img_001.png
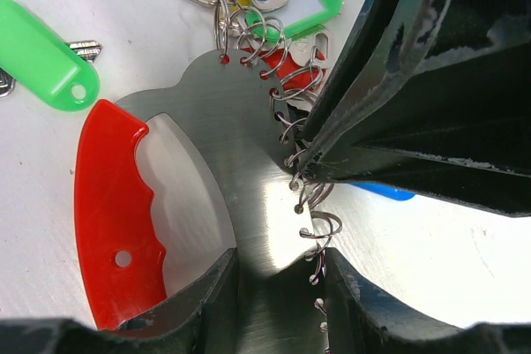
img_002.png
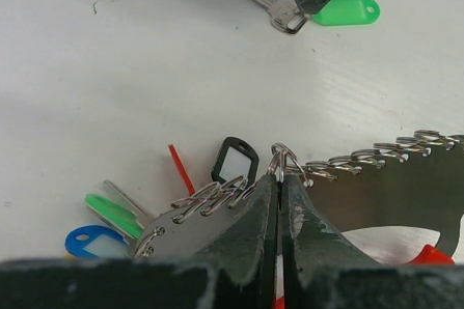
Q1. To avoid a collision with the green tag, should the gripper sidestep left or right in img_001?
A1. Right

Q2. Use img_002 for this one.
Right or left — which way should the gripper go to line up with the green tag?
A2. Left

